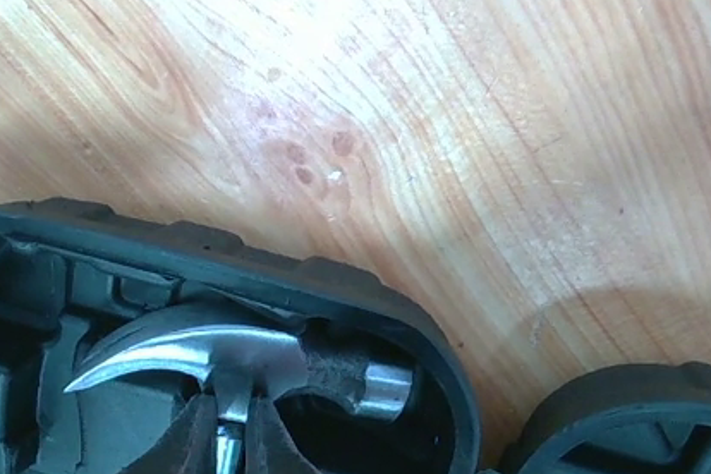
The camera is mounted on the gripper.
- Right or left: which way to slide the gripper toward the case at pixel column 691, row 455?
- Right
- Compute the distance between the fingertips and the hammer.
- 0.014 metres
